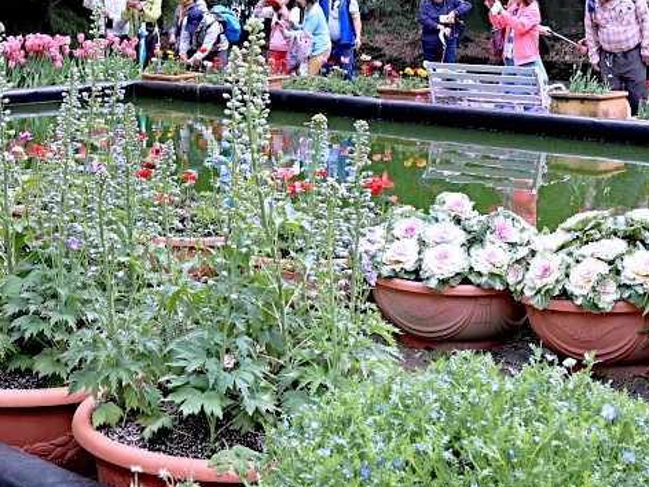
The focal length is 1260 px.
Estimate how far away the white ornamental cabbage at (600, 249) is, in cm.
434.0
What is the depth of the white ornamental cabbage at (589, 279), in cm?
421.5
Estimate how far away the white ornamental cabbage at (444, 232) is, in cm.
461.7
